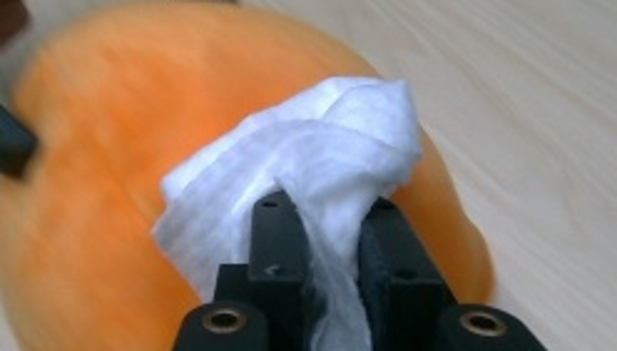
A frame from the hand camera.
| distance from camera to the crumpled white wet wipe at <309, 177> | 9.2 cm |
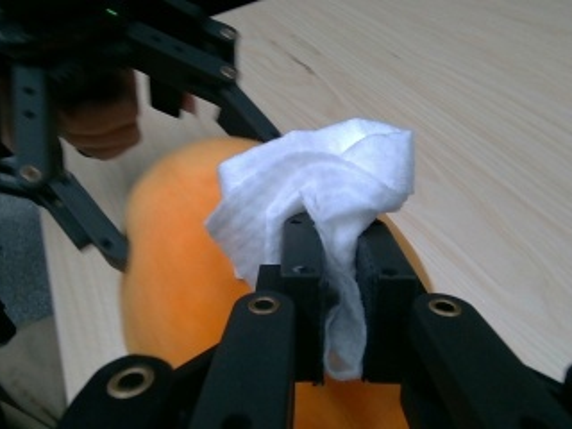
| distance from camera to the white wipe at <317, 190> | 9.0 cm |
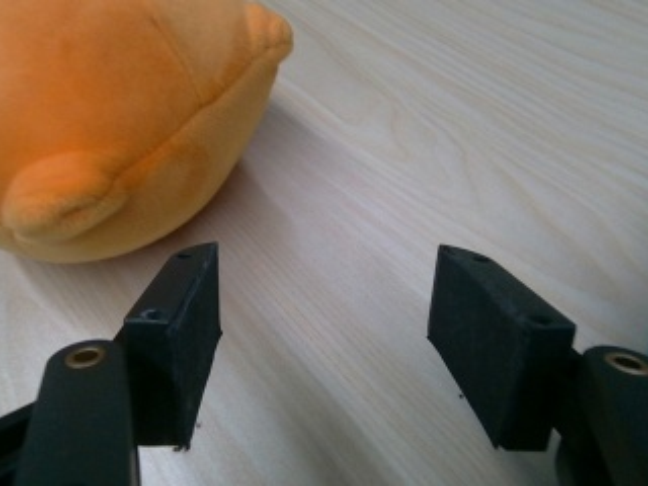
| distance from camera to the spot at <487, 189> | 18.9 cm |
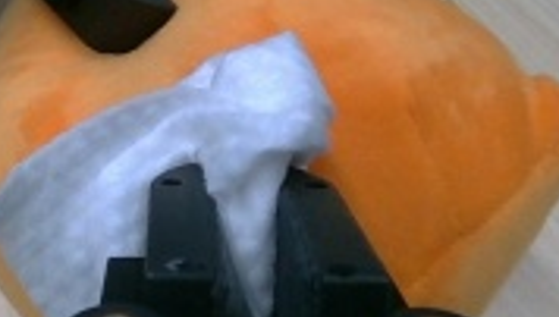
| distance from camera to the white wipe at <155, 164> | 9.4 cm |
